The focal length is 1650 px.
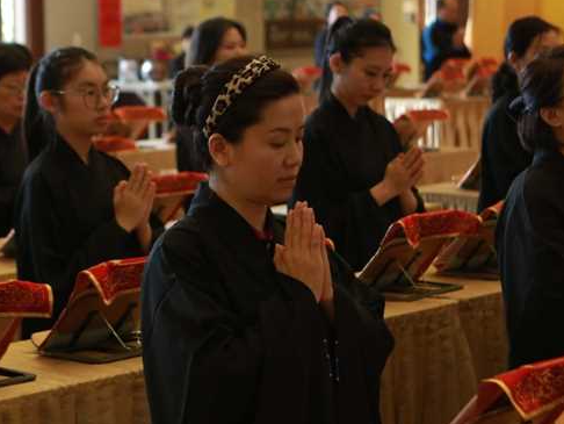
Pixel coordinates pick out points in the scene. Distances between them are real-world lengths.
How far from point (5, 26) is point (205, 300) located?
12.2 meters

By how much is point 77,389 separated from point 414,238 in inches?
47.7

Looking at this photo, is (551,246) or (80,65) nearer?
(551,246)

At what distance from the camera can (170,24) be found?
16.0 metres

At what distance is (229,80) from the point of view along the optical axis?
9.26 ft

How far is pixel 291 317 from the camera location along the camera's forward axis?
276cm

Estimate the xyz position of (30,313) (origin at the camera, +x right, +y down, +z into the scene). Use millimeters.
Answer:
(-527, 212, 3443)

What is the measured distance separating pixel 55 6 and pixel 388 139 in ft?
33.1

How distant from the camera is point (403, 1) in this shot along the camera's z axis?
1924cm

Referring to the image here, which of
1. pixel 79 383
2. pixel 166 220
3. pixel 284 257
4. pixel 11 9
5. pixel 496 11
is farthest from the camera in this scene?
pixel 496 11

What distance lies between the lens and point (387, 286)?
4.46 metres

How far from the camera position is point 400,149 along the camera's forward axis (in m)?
5.28

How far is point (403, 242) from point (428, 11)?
1667 cm

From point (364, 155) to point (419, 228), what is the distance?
0.83 metres

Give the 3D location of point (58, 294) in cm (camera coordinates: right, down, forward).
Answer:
(-60, 22, 445)

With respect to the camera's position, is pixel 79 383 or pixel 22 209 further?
pixel 22 209

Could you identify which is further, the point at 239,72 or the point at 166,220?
the point at 166,220

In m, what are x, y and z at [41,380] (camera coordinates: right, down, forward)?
(-0.51, 0.35, 3.45)

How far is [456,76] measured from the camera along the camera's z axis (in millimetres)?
12980

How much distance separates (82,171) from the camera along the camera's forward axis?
4.59 m

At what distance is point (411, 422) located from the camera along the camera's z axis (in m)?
4.21

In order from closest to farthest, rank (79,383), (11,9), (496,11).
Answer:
(79,383) < (11,9) < (496,11)

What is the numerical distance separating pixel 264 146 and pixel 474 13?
17.1 metres
